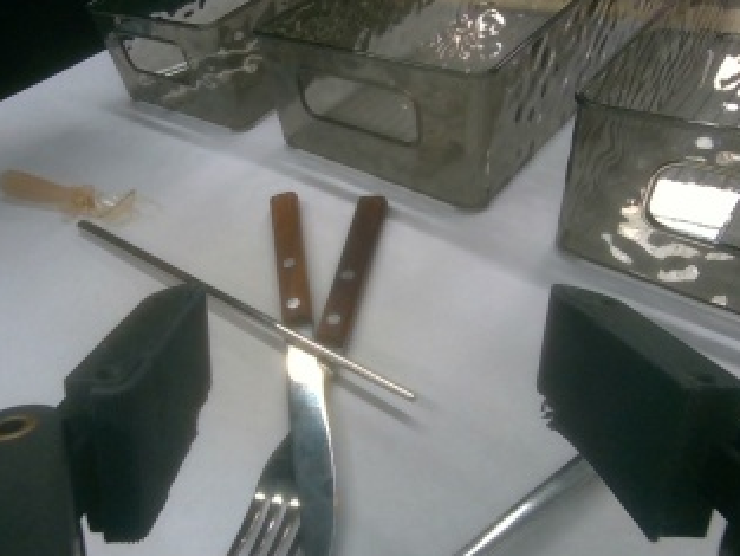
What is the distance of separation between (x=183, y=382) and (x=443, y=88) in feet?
0.63

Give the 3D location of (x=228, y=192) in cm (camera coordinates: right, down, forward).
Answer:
(-9.0, -5.4, 31.8)

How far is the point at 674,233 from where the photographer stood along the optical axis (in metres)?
0.21

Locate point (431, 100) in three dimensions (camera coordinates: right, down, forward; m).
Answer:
(0.028, -0.083, 0.242)

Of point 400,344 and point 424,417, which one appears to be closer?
point 424,417

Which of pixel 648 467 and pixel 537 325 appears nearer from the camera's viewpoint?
pixel 648 467

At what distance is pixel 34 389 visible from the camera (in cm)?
22.6

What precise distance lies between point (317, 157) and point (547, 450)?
8.78 inches

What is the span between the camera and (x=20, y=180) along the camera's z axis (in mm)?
344

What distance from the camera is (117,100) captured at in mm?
431

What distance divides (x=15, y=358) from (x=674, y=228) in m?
0.30

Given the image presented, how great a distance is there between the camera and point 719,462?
7.1 cm

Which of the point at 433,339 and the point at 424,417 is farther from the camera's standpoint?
the point at 433,339

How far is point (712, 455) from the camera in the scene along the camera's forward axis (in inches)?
2.82

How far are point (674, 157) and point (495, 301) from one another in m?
0.09

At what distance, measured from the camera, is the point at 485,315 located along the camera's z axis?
23.0 cm

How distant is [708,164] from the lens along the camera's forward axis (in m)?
0.18
